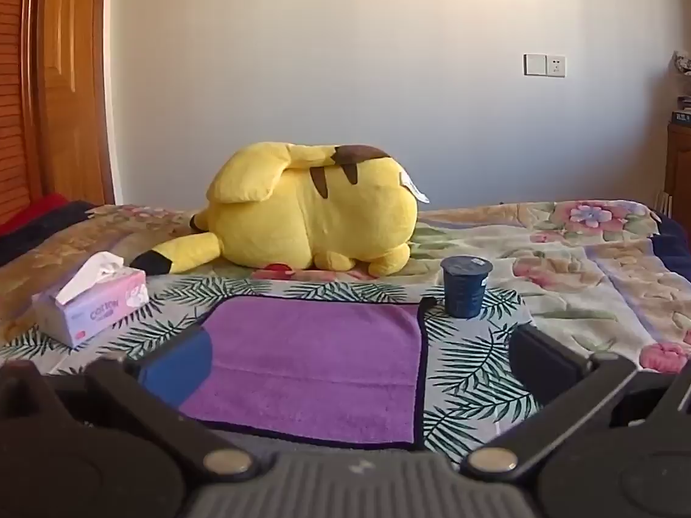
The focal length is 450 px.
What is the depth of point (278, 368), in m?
0.45
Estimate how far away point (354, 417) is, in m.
0.38
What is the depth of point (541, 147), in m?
1.68
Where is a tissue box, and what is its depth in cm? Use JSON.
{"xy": [105, 303], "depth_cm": 51.4}
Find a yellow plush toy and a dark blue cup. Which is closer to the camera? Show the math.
Yellow plush toy: at (301, 207), depth: about 78.0 cm
Dark blue cup: at (467, 273), depth: about 55.4 cm
Comparison: 55.4 < 78.0
Closer to the camera: dark blue cup
